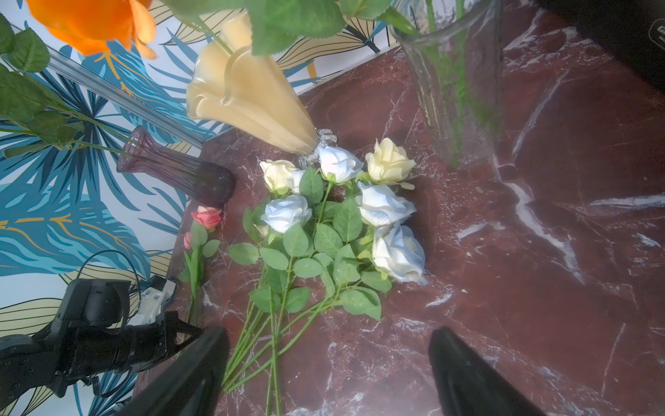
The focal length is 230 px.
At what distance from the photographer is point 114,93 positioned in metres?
0.649

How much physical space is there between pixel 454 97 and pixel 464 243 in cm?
16.3

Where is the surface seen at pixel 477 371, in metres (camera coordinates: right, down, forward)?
(0.045, 0.046, 0.069)

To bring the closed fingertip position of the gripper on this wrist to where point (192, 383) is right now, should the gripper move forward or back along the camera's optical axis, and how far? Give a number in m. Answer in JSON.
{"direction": "back", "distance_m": 0.022}

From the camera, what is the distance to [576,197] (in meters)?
0.244

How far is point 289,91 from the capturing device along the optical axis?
33.8 cm

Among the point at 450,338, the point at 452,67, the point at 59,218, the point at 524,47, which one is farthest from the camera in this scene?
the point at 59,218

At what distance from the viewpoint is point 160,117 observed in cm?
73.6

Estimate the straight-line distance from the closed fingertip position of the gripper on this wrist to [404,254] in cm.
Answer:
18.5

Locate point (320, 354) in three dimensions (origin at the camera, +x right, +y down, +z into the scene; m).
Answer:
(-0.008, 0.204, 0.342)

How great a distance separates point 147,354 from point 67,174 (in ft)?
1.593

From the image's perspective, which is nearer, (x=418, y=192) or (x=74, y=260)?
(x=418, y=192)

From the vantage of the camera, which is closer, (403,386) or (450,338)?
(450,338)

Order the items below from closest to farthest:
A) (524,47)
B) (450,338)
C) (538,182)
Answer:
(450,338) < (538,182) < (524,47)

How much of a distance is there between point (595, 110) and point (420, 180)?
0.191 meters

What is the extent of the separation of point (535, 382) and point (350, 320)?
0.655ft

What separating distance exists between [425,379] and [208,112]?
0.400 metres

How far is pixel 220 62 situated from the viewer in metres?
0.345

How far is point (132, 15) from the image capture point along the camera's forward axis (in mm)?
114

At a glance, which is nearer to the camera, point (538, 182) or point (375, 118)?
point (538, 182)

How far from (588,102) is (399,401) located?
38.4 cm

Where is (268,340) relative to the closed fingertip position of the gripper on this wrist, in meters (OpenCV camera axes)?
(-0.100, 0.167, 0.307)

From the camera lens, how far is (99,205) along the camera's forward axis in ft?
2.010

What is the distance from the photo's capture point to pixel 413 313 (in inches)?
11.51

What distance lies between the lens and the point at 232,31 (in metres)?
0.320

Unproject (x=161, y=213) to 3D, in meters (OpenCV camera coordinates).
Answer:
(-0.519, 0.025, 0.734)

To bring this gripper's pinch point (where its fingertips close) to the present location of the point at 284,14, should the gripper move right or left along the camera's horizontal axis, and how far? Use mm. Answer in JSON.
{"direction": "left", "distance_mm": 22}
